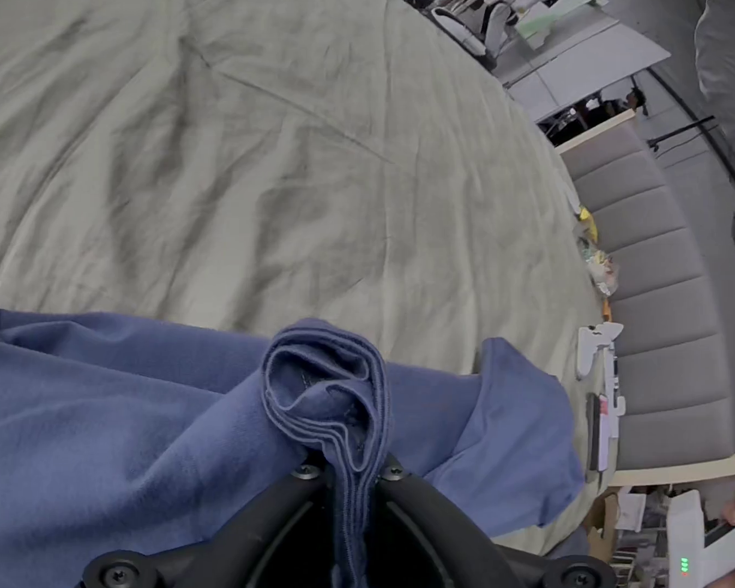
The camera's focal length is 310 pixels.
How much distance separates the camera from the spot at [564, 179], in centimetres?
83.6 cm
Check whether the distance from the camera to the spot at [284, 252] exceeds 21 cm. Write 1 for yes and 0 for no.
0
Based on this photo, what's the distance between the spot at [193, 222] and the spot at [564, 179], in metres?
1.060 m
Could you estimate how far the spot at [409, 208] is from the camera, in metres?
0.242 m
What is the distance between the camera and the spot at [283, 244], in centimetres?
16.0 cm
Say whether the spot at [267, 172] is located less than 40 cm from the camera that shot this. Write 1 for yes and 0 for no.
1
